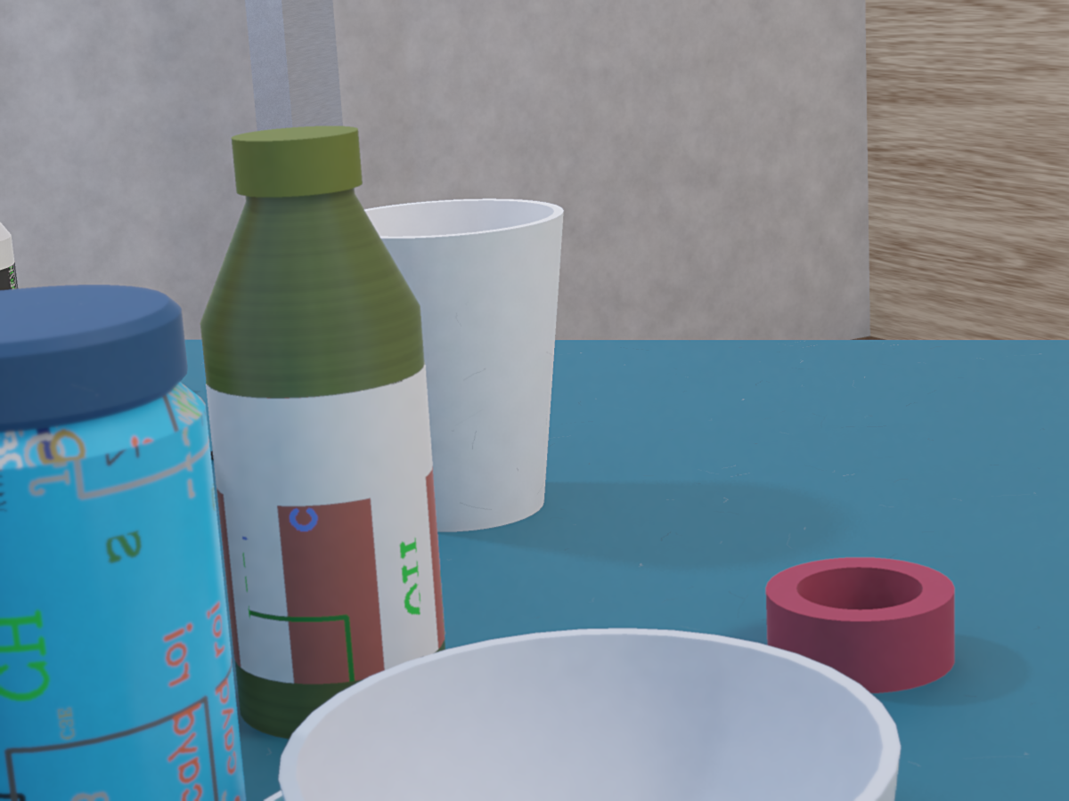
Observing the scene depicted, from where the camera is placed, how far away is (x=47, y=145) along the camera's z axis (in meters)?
2.94

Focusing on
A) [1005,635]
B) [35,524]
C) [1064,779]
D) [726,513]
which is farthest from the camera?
[726,513]

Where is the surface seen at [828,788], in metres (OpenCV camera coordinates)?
(0.056, 0.074, 0.364)

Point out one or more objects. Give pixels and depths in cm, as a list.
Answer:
- cup [483, 346]: 59.3 cm

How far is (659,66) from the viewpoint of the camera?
3464mm

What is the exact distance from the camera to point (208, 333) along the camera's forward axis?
1.467 feet

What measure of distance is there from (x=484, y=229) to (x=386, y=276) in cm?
20.5

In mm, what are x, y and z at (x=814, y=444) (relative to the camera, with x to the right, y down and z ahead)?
(102, 16, 689)

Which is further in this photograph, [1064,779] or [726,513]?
[726,513]

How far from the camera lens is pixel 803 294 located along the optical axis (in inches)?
146.59

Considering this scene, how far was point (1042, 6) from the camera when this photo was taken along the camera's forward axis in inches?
128.43

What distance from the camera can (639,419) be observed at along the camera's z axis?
2.419 feet

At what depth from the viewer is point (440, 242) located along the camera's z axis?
57.8cm

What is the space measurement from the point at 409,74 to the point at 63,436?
2964mm

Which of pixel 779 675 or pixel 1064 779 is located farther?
pixel 1064 779

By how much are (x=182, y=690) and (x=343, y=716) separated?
45 millimetres

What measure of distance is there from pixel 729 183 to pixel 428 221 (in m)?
2.98

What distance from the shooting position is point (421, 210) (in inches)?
25.63
